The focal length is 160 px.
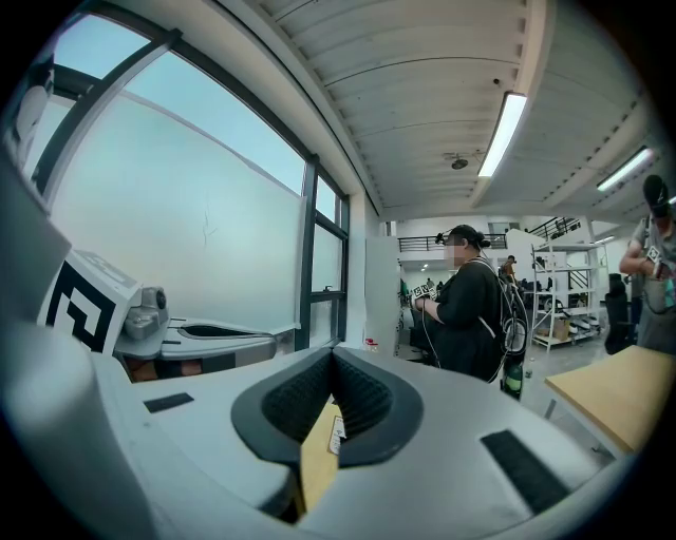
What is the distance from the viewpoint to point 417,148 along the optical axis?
5.113 feet

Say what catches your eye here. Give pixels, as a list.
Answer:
- card stand (336, 432)

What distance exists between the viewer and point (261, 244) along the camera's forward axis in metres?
1.068

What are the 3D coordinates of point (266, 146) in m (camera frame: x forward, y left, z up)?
(1.066, 0.560, 1.032)

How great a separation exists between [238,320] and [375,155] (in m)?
2.341

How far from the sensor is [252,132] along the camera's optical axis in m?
0.927

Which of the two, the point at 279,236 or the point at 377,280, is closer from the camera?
the point at 279,236

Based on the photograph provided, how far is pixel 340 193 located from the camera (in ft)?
7.344

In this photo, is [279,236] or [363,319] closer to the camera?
[279,236]

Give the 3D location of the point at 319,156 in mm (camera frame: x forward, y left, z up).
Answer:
(1570, 167, 1282)

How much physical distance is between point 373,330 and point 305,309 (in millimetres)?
1054

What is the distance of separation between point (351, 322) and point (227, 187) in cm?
195.6

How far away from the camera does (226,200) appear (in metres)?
0.810

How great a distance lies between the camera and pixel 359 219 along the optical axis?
2.221 metres

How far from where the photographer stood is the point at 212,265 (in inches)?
29.86

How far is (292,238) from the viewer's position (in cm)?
134.9

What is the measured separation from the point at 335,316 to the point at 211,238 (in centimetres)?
174.5

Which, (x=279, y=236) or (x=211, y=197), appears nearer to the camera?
(x=211, y=197)
